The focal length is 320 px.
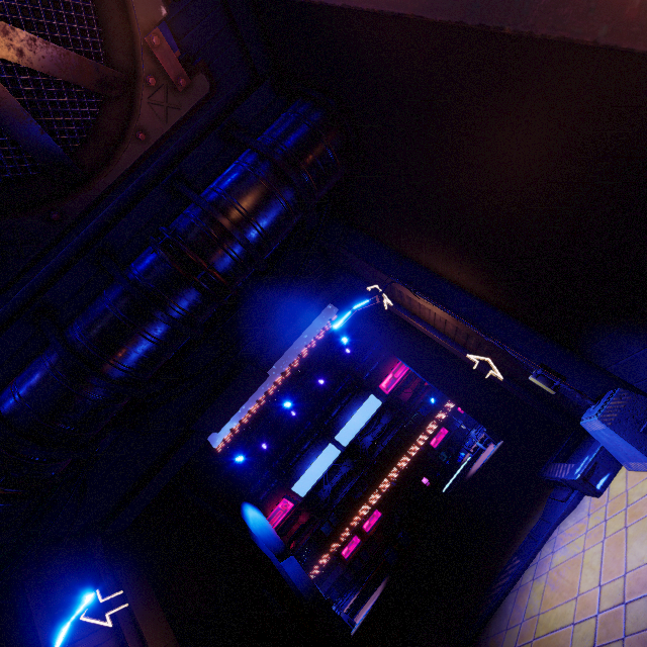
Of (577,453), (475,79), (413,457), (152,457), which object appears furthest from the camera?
(413,457)

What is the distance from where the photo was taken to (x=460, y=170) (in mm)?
5309

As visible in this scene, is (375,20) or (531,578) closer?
(375,20)

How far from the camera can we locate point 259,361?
12.1 m

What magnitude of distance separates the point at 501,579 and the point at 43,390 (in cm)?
975

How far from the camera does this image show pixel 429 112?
486cm

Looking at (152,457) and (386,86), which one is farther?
(152,457)

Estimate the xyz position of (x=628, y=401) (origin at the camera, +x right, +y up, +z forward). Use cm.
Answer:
(515, -132, 546)

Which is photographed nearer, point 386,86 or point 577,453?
point 386,86

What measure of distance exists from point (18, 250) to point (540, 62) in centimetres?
689

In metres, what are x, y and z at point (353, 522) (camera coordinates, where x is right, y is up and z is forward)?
(3.25, -21.66, 35.28)

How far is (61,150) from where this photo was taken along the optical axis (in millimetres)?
4375

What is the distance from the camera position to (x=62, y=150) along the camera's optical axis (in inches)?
172

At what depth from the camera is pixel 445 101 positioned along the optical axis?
4.53 meters

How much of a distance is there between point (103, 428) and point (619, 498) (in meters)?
9.99

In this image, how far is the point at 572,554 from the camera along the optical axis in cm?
553

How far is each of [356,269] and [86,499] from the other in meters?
11.4

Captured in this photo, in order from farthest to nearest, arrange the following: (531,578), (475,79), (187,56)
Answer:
(531,578), (187,56), (475,79)

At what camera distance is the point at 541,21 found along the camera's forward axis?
2.51 meters

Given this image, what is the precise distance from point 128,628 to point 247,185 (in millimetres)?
12901

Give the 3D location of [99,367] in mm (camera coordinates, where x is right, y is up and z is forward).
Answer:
(-3929, -772, 5676)

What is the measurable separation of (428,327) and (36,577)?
43.5ft

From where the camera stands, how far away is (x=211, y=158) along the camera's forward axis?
6.60 m
